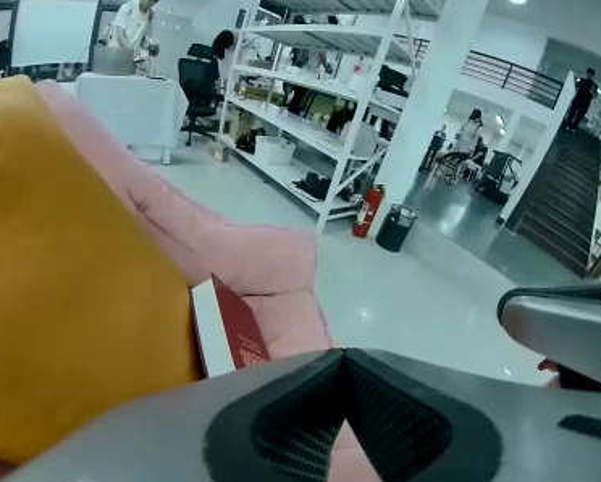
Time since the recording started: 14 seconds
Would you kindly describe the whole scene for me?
This is a bright indoor space with a pale, shiny floor, seen from just above a pink sofa with a mustard-yellow cushion and a red and white book on it. Behind it are white metal shelves holding assorted items, a table with a white cloth and a black office chair. A few people are in the background, and a dark staircase rises on the right.
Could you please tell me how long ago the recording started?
The recording started 14 seconds ago.
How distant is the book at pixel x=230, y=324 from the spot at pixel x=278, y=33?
8.5 feet.
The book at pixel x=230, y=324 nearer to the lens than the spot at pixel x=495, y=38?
Yes.
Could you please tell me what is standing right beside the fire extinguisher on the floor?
A dark waste bin
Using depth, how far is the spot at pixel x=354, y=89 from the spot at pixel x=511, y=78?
22.8 feet.
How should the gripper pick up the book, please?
Grip it gently but firmly, keeping it closed
